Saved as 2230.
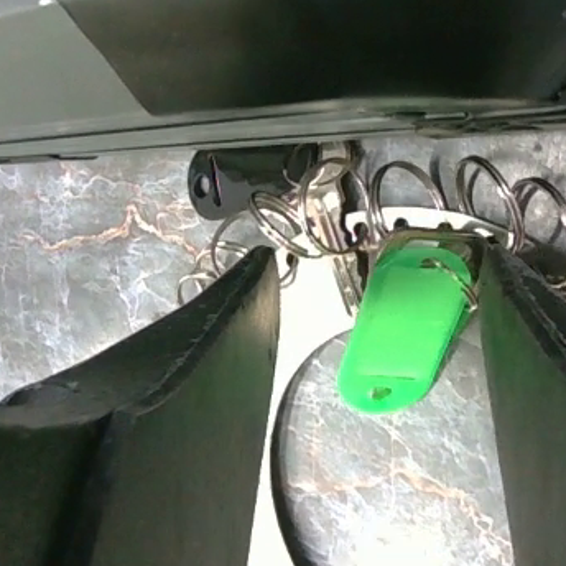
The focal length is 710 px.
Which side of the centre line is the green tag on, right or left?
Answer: right
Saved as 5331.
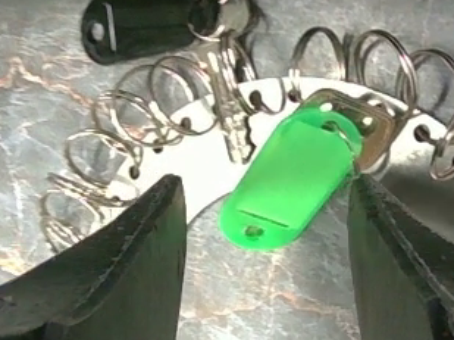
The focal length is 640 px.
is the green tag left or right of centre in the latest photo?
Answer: right
